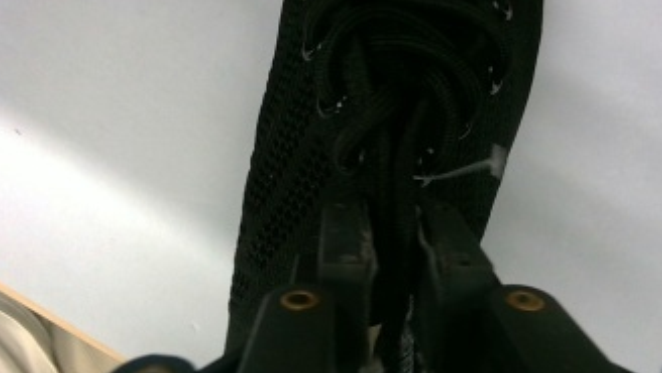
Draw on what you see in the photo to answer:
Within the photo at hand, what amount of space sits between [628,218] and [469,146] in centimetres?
10.9

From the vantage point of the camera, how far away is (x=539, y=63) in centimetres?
18.9

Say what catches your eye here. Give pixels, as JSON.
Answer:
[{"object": "knotted laces", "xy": [394, 113]}]

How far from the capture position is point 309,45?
13.8 cm

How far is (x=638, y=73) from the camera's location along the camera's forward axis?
186 millimetres

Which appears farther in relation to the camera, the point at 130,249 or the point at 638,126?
the point at 130,249

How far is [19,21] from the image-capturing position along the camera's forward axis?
0.693ft

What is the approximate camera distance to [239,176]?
0.203m

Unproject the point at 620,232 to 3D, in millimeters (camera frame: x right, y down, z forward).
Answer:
(129, 21, 189)

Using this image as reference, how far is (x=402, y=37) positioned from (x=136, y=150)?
0.466 ft

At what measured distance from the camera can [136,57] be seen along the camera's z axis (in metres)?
0.207

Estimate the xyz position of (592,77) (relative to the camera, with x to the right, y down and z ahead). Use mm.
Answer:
(114, -47, 188)

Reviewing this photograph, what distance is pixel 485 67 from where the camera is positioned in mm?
133

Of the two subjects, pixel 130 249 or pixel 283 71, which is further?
pixel 130 249

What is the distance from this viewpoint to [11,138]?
213 millimetres

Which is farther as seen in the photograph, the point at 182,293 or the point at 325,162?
the point at 182,293

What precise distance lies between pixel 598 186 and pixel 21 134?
26.8cm

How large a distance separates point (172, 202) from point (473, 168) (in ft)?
0.458
